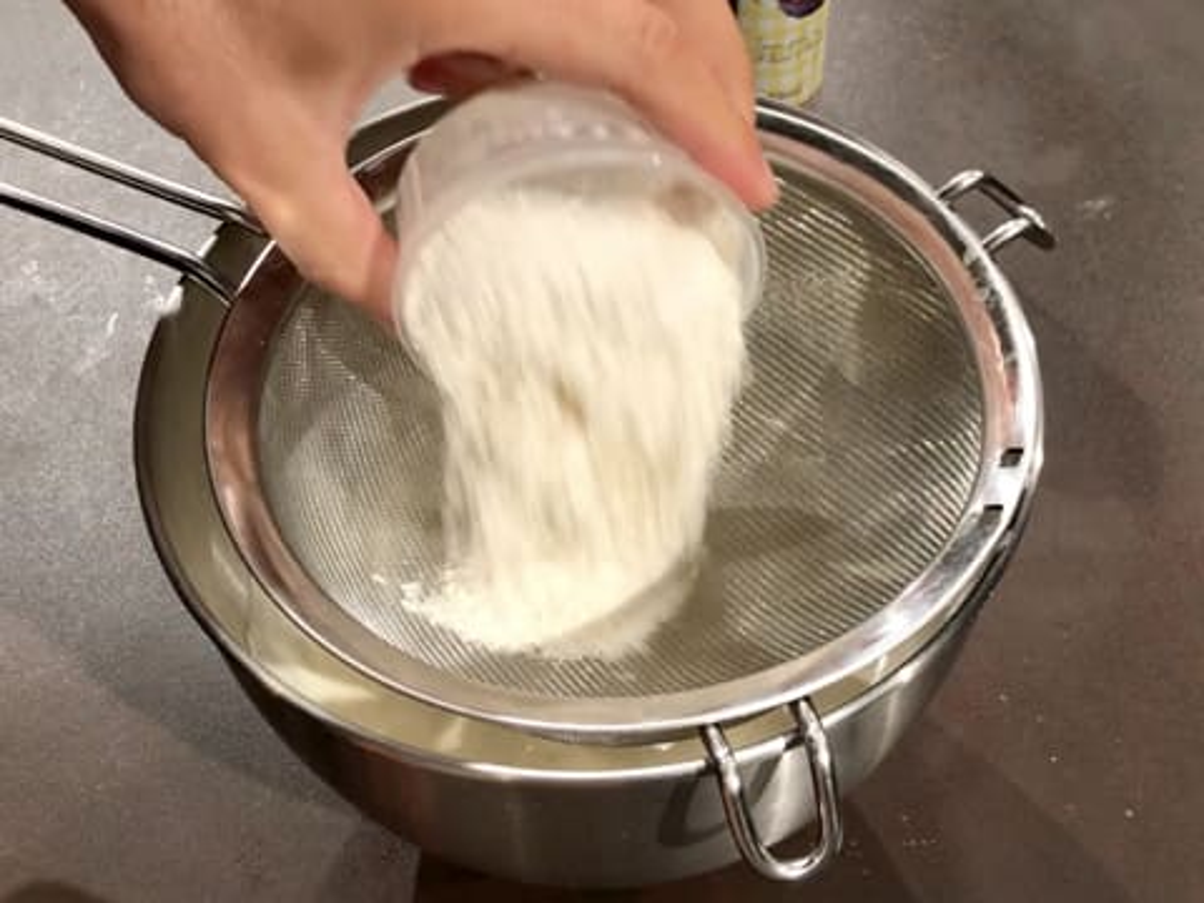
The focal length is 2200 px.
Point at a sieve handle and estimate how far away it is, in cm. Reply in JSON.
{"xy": [816, 781], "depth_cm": 46.2}
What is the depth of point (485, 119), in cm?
48.6
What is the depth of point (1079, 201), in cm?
73.0
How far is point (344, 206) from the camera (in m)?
0.477
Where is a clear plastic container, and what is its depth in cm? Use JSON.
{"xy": [563, 161], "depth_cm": 47.1}
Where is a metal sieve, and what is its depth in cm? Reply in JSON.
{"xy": [788, 495], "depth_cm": 59.6}
